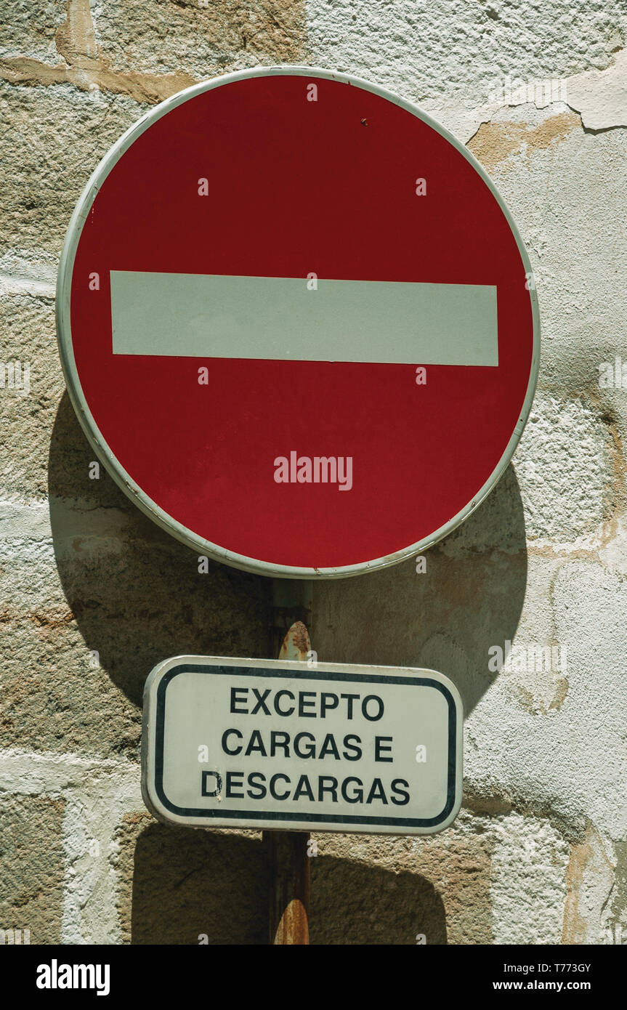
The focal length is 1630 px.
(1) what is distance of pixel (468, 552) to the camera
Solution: about 2.2 m
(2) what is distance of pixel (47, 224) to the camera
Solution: about 2.1 m
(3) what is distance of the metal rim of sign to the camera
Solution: about 1.9 m
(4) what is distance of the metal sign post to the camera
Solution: about 2.0 m
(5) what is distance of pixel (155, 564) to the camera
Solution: about 2.1 m
